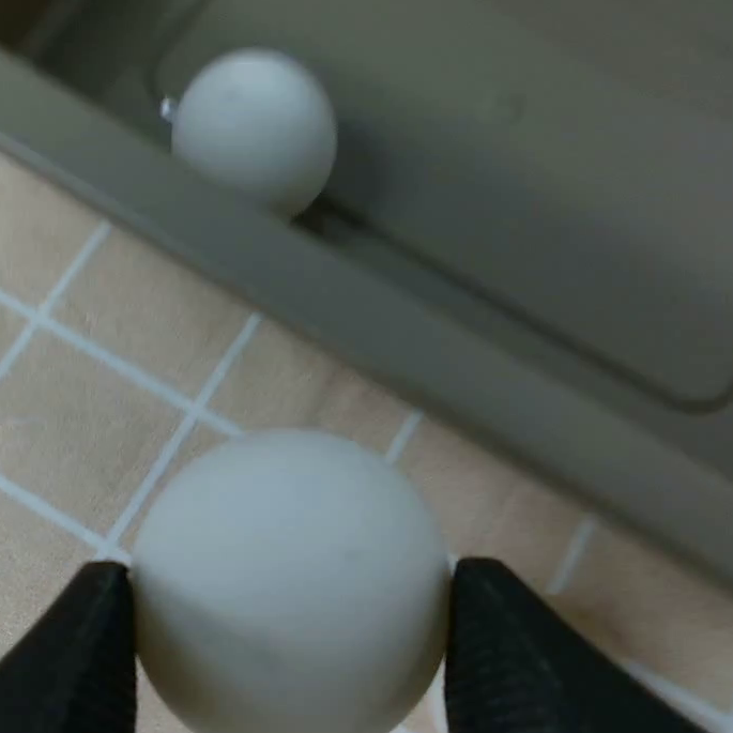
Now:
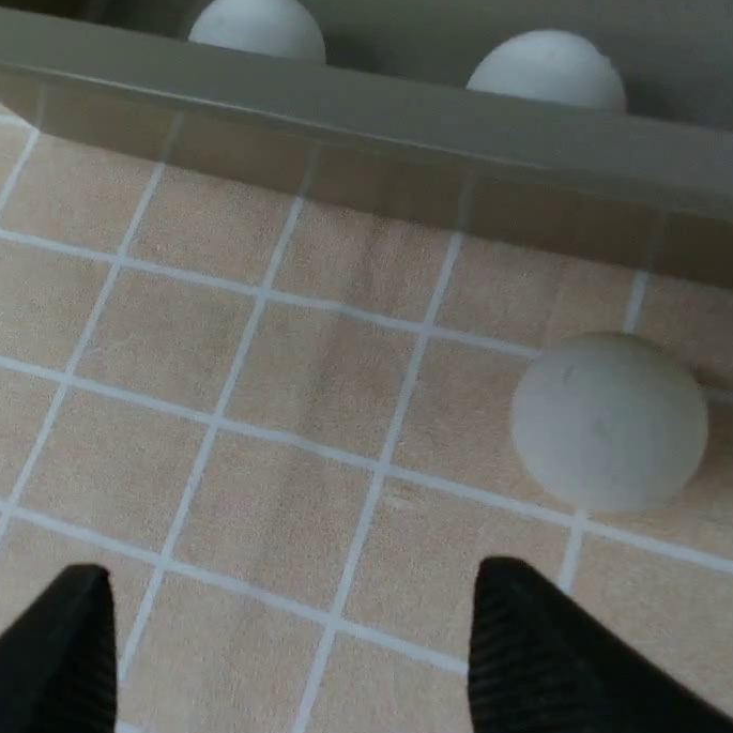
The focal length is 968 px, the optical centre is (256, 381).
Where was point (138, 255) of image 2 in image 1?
[63, 318]
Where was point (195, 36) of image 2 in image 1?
[193, 104]
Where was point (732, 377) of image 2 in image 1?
[654, 652]
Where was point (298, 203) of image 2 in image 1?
[256, 316]
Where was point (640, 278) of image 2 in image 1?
[589, 516]
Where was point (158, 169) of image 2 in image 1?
[106, 225]
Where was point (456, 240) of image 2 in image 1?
[415, 415]
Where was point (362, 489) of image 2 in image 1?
hidden
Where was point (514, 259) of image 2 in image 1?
[468, 453]
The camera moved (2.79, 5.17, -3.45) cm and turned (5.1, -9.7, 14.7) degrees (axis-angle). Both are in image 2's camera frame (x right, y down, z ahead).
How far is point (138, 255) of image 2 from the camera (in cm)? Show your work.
Match in image 1: (63, 318)
Lens distortion: small
Corrected for the turn = (63, 318) rotated by (-5.1, 9.7, -14.7) degrees = (229, 433)
Disparity in y = 433 - 255 = 178 px
Pixels from centre = 433 - 381 = 52 px
Depth = (focal length * move down - pixels from centre * move ahead) / disparity = (968 * 5.17 - 52 * (-3.45)) / 178 = (5004.56 - (-179.4)) / 178 = 5183.96 / 178 = 29.1 cm
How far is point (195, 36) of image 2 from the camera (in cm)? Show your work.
Match in image 1: (193, 104)
Lens distortion: small
Corrected for the turn = (193, 104) rotated by (-5.1, 9.7, -14.7) degrees = (299, 199)
Disparity in y = 199 - 36 = 163 px
Pixels from centre = 199 - 381 = -182 px
Depth = (focal length * move down - pixels from centre * move ahead) / disparity = (968 * 5.17 - (-182) * (-3.45)) / 163 = (5004.56 - 627.9) / 163 = 4376.66 / 163 = 26.9 cm
